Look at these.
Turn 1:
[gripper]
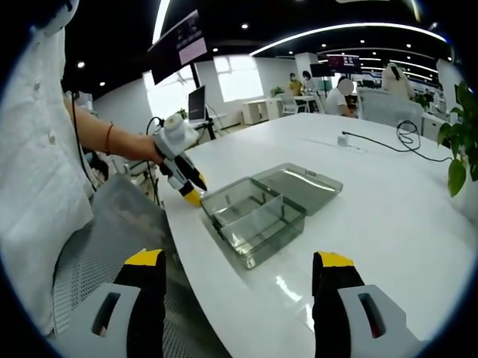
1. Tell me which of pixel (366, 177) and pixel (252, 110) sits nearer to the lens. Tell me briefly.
Pixel (366, 177).
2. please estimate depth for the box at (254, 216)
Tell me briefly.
Its depth is about 9.4 inches.
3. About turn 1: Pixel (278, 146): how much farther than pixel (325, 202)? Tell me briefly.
by 14.6 inches
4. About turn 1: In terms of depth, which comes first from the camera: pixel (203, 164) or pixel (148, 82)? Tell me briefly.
Pixel (203, 164) is nearer the lens.
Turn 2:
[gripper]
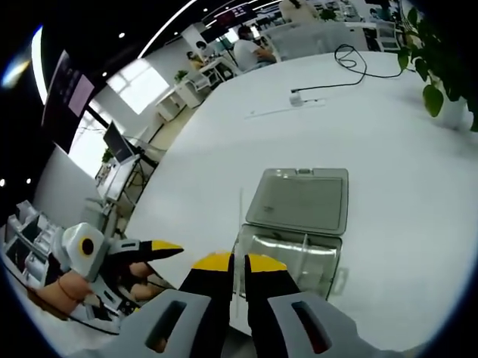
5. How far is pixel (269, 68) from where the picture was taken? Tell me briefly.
It's 31.1 inches away.
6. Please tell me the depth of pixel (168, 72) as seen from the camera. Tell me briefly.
Depth: 172.2 inches.
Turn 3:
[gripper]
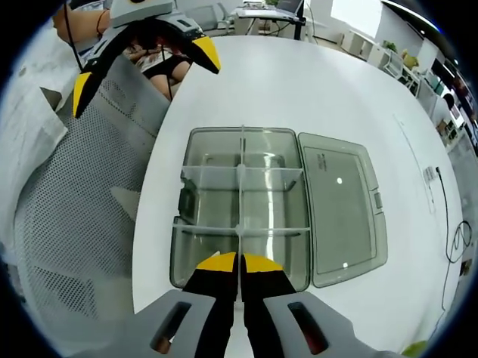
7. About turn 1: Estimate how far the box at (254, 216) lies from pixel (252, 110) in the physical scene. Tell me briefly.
It comes to 196.3 inches.
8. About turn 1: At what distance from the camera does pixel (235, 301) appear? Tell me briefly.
6.3 inches.
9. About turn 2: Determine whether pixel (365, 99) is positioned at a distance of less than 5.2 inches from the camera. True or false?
false
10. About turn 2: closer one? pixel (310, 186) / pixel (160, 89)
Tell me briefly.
That would be pixel (310, 186).
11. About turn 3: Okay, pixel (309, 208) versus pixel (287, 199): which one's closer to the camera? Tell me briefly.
Pixel (309, 208) is nearer.
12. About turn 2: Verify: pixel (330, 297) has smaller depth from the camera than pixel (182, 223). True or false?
true
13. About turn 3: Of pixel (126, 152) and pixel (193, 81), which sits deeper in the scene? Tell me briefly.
The more distant is pixel (193, 81).
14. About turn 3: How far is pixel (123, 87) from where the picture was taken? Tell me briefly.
About 7.0 inches from the camera.
